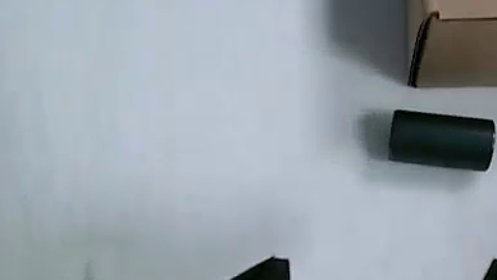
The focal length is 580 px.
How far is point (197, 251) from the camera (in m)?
0.204
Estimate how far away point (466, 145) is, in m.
0.197
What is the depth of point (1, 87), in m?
0.225
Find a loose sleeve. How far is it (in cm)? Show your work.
Position in the image: (441, 139)
Edges: (389, 135), (493, 146)
Apparent size = sqrt((493 - 389)**2 + (146 - 135)**2) = 105 px
Physical size ~ 3.5 cm
Depth = focal length * physical size / apparent size = 580 * 3.5 / 105 = 19.3 cm
